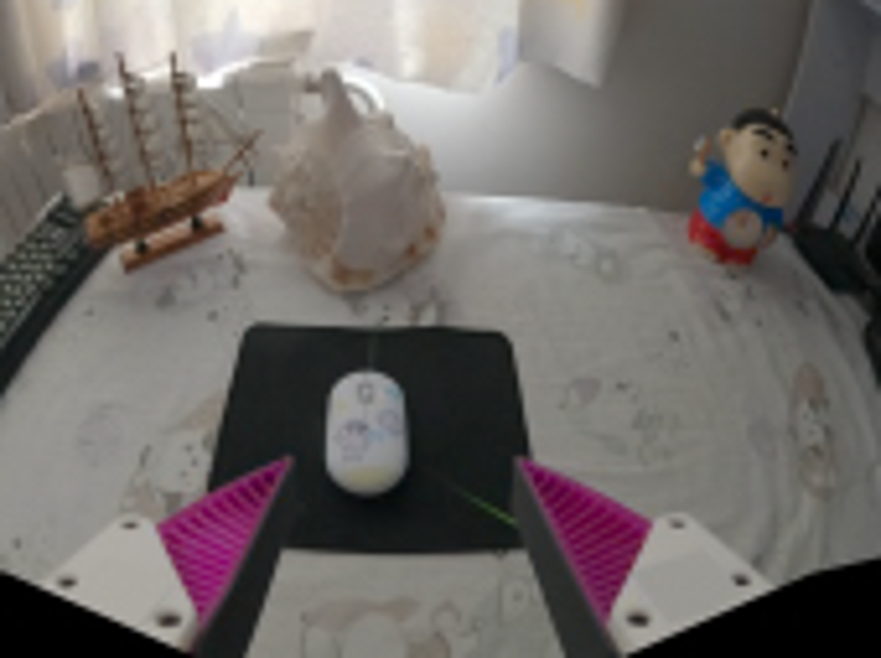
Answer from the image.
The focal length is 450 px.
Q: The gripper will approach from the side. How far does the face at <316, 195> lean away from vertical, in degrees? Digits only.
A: 21
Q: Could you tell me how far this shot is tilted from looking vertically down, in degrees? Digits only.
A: 40
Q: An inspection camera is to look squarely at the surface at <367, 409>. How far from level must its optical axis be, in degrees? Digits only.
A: 87
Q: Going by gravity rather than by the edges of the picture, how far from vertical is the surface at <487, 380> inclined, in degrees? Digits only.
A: 89
